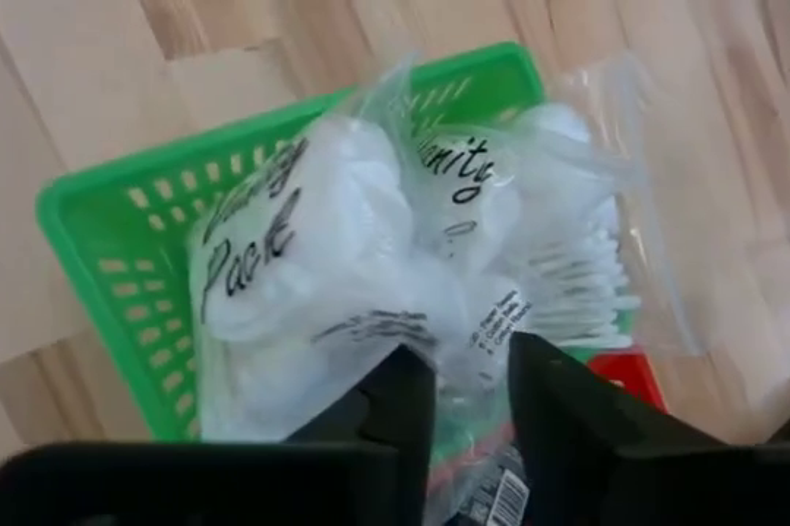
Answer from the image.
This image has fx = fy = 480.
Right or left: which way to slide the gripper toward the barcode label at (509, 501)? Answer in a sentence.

To center on the barcode label at (509, 501), the arm must translate right.

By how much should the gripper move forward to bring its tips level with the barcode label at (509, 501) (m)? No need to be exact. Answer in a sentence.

The fingertips would come level with the barcode label at (509, 501) after a forward move of 0.04m.

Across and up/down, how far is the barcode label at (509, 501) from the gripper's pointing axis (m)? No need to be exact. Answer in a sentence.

The alignment correction needed for the barcode label at (509, 501) in the tool frame is 0.02m right and 0.09m down.

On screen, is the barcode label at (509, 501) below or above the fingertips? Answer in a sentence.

In the photo, the barcode label at (509, 501) is below the fingertips.

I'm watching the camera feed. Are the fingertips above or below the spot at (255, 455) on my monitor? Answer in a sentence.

In the photo, the fingertips are above the spot at (255, 455).

